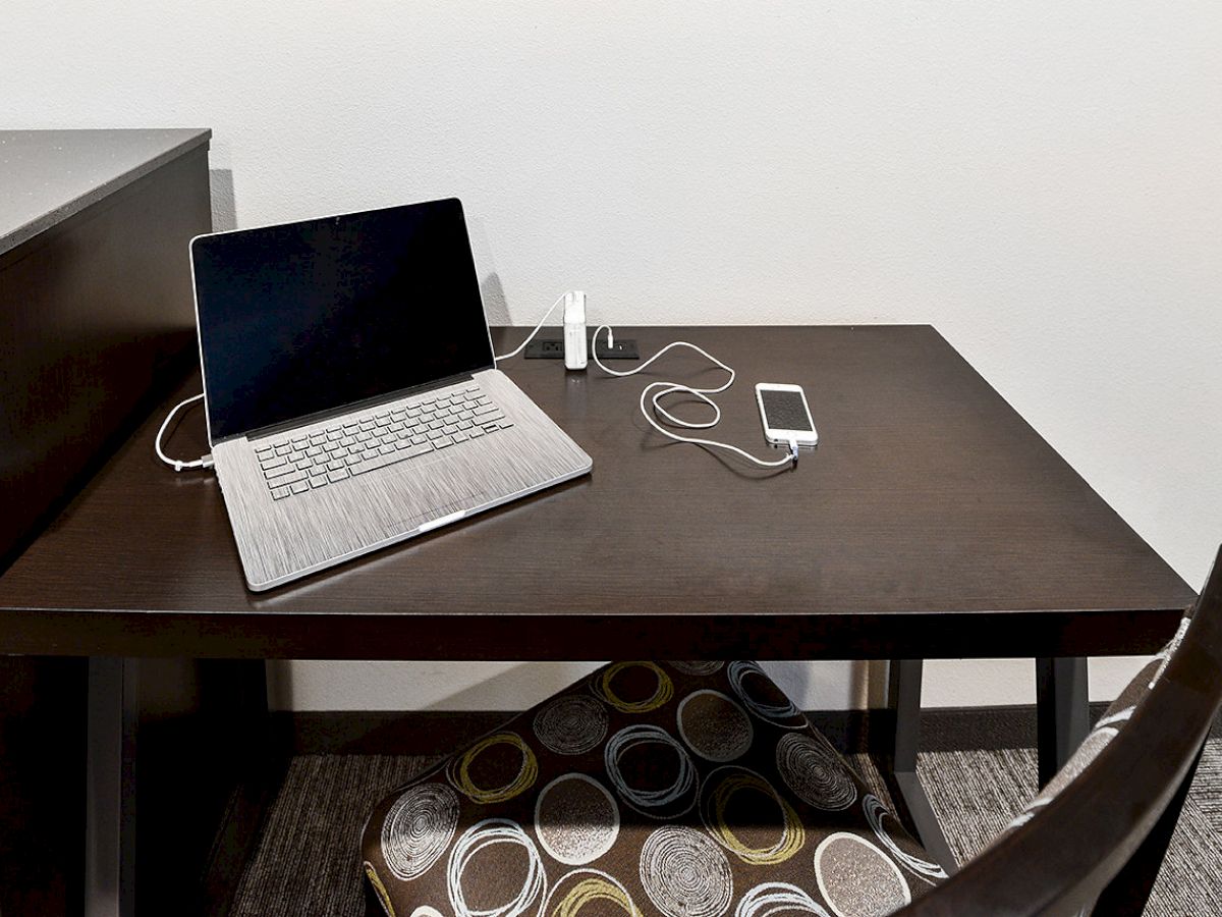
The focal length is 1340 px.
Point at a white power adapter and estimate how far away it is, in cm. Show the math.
Location: (574, 330)
Endpoints: (574, 289), (574, 368)
Size in pixels = 368 − 289 = 79 px
Physical size ≈ 9.7 cm
Distance from the camera = focal length × physical size ÷ size in pixels = 1340 × 9.7 ÷ 79 = 164.5 cm
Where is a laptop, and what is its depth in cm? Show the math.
Location: (359, 389)
Endpoints: (275, 227), (433, 528)
Size in pixels = √((433 − 275)² + (528 − 227)²) = 340 px
Physical size ≈ 36.8 cm
Distance from the camera = focal length × physical size ÷ size in pixels = 1340 × 36.8 ÷ 340 = 145.0 cm
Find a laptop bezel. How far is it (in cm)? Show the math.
Location: (348, 405)
Endpoints: (200, 368), (483, 292)
Size in pixels = √((483 − 200)² + (368 − 292)²) = 293 px
Physical size ≈ 32.4 cm
Distance from the camera = focal length × physical size ÷ size in pixels = 1340 × 32.4 ÷ 293 = 148.2 cm
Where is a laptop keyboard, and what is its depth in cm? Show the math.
Location: (377, 439)
Endpoints: (264, 473), (499, 408)
Size in pixels = √((499 − 264)² + (473 − 408)²) = 244 px
Physical size ≈ 26.2 cm
Distance from the camera = focal length × physical size ÷ size in pixels = 1340 × 26.2 ÷ 244 = 143.9 cm
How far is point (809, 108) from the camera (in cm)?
173.0
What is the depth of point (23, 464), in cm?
129.4
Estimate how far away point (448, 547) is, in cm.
131.0
